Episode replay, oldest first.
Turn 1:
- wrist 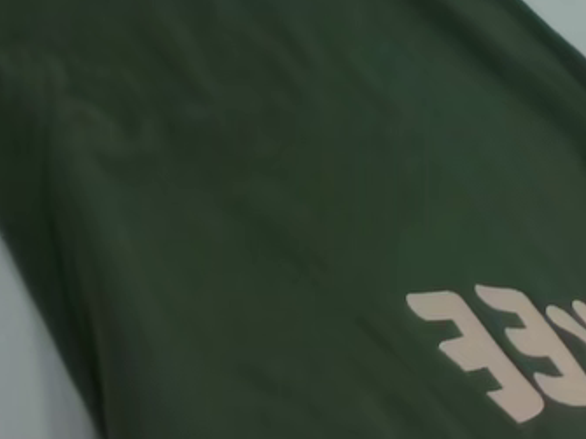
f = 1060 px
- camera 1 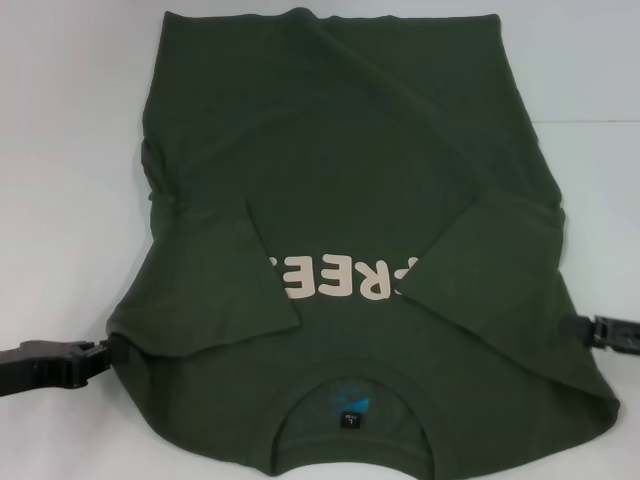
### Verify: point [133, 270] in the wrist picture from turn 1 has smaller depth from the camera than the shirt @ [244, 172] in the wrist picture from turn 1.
yes

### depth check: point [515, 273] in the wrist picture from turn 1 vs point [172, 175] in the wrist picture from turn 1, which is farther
Looks like point [515, 273] in the wrist picture from turn 1.

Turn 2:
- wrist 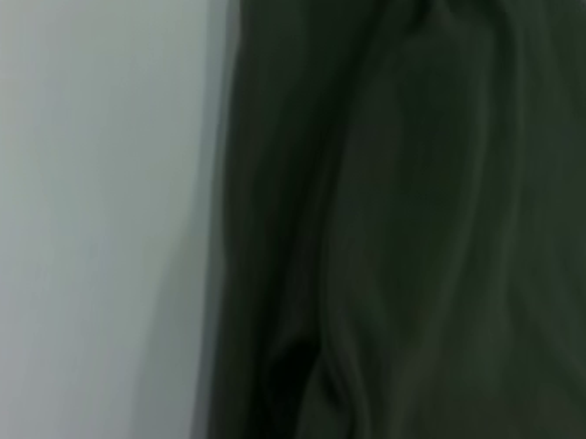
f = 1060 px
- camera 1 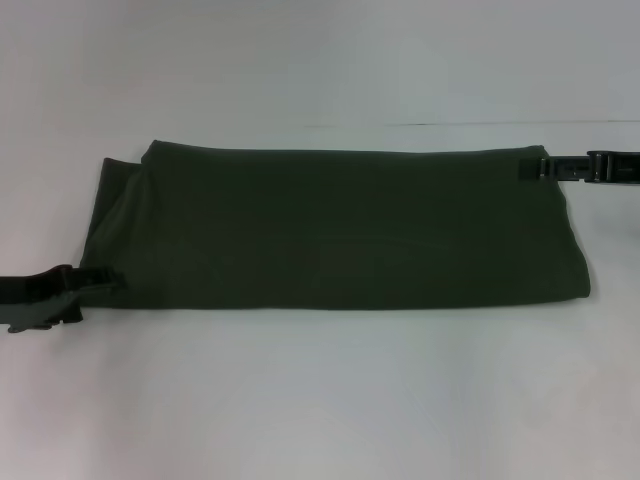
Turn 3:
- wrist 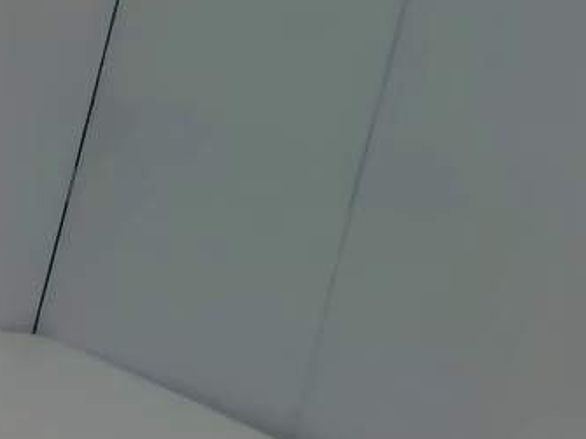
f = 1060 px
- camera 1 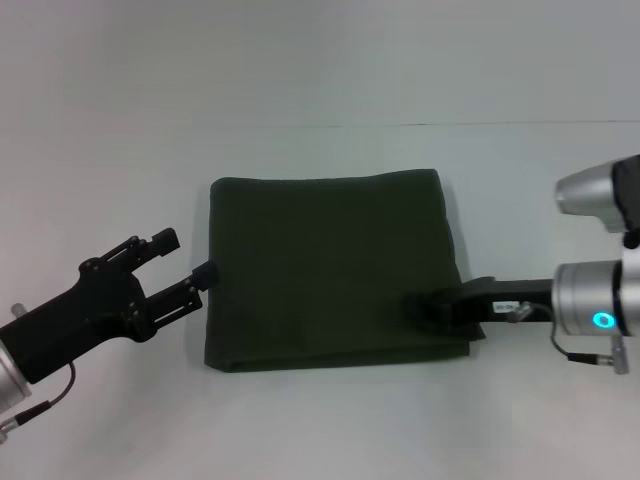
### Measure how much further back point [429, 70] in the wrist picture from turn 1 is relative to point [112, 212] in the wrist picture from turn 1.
Roughly 239 millimeters farther from the camera.

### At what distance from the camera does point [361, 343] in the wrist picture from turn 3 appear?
The camera is 1043 millimeters from point [361, 343] in the wrist picture from turn 3.

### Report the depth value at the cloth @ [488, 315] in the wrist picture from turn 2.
It's about 276 millimeters away.

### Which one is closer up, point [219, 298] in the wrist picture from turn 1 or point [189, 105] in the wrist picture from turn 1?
It looks like point [219, 298] in the wrist picture from turn 1 is nearer.

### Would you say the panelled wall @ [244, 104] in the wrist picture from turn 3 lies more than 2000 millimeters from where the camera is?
no

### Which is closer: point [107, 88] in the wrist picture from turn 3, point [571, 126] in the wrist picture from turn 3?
Point [571, 126] in the wrist picture from turn 3 is closer to the camera.

